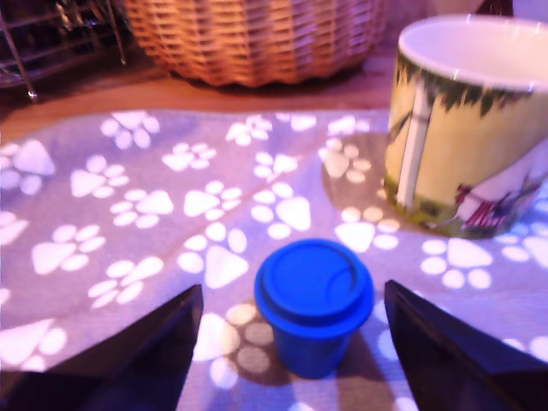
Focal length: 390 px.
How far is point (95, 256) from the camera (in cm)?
17.9
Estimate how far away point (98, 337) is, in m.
0.14
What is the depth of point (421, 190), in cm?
17.7
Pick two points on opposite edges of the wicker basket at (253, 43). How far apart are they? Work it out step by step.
True span ≈ 19.5 cm
Edge pixels: (139, 43), (377, 43)
Apparent span = 377 - 139 = 238 px
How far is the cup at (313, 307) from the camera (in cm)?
11.8
